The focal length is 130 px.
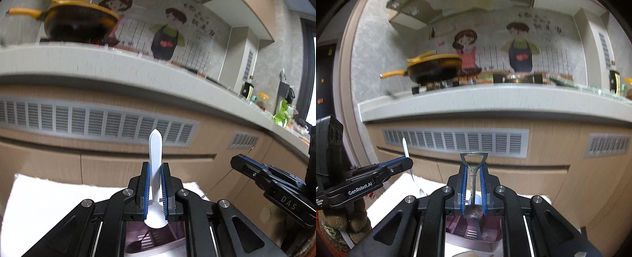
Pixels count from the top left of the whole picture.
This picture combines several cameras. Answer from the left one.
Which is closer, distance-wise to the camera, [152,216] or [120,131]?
[152,216]

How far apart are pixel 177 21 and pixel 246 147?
87.8 centimetres

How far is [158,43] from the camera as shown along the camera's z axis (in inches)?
28.72

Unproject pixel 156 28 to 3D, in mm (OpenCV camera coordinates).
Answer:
(-5, -635, 674)

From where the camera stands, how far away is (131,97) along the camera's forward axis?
0.26 metres

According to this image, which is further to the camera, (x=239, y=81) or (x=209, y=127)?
(x=239, y=81)

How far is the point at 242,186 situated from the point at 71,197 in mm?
907

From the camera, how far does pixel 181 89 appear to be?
0.27 meters

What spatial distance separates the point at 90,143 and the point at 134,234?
8.82 inches

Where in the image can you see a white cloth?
(45, 201)

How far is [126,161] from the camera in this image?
330 millimetres

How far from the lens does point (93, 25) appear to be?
30.1 cm

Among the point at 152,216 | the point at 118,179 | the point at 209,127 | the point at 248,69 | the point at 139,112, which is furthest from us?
the point at 248,69

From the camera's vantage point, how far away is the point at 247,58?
781 mm

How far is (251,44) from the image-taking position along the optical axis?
2.412ft

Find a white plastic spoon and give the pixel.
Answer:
[155, 158]

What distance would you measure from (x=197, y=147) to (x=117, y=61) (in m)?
0.33

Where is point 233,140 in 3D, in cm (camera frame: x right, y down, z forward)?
(29.5, 4.5, 46.4)

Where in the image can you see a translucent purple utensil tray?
[154, 238]

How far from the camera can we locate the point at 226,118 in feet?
1.29
